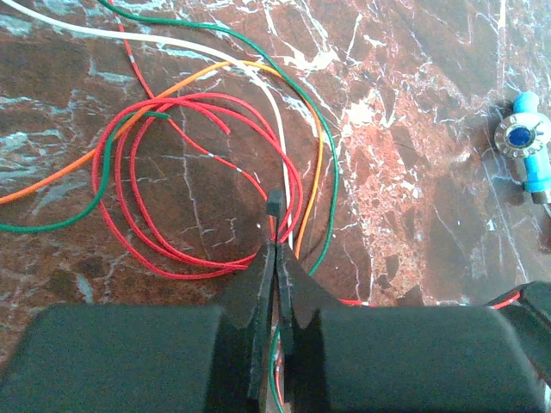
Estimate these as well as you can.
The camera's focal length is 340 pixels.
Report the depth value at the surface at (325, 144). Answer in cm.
19.1 centimeters.
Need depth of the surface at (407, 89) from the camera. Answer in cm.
23.9 centimeters.
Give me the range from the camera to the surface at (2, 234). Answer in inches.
4.3 inches.
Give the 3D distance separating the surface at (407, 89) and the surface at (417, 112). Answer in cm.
1.8 centimeters.
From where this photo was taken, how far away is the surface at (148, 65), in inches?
5.5 inches.
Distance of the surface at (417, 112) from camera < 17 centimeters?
No.
